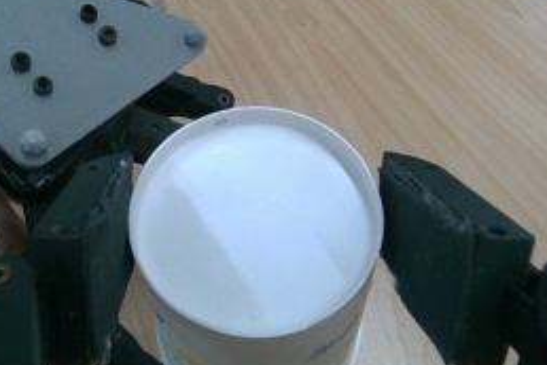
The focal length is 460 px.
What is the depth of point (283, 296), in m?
0.080
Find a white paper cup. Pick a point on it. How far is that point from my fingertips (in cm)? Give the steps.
Where the fingertips would meet: pixel (251, 185), depth ≈ 11.2 cm
White paper cup: pixel (255, 211), depth ≈ 9.0 cm
Forward = object depth - fingertip depth = 9.0 - 11.2 = -2.2 cm
Right of the fingertips ≈ -0.1 cm
Down from the fingertips ≈ 0.4 cm
Straight-line distance = √(forward² + right² + down²) = √((-2.2)² + (-0.1)² + 0.4²) = 2.2 cm
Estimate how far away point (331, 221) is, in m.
0.088
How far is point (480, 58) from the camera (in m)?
0.357
